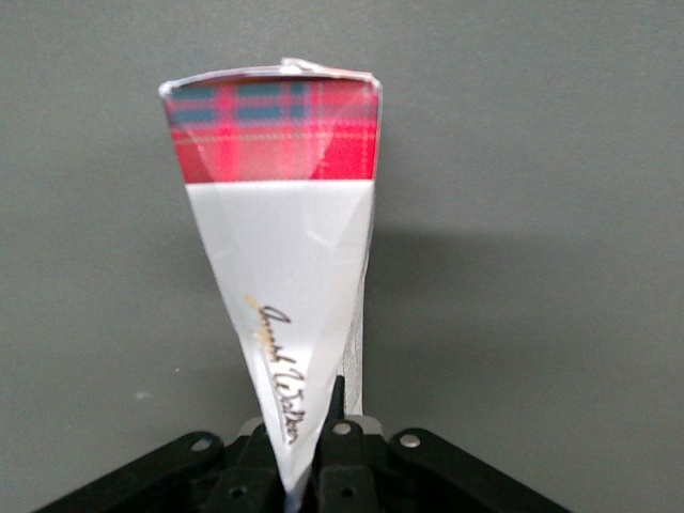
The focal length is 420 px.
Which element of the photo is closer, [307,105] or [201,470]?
[307,105]

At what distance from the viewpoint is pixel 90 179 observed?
0.179 m

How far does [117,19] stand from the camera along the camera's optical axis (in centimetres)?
16.1

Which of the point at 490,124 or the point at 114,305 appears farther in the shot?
the point at 114,305

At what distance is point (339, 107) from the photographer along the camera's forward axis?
0.262 feet

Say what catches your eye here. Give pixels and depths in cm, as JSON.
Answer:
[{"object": "box", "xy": [283, 258], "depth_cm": 8.4}]

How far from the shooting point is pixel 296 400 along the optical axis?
0.302 feet

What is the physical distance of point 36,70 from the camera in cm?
16.5

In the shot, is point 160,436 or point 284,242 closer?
point 284,242

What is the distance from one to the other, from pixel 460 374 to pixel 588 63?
0.501 feet

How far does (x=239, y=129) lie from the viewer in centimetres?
8.0

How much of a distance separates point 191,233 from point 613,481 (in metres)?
0.270

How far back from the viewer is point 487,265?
19.6cm

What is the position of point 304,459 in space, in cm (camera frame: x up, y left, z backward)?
(-4.6, 1.0, -9.6)

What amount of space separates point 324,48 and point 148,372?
174 mm

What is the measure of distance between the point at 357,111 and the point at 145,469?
97 mm

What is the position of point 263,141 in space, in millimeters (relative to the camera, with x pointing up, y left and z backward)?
(23, 16, -80)

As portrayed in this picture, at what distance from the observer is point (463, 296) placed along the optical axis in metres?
0.201
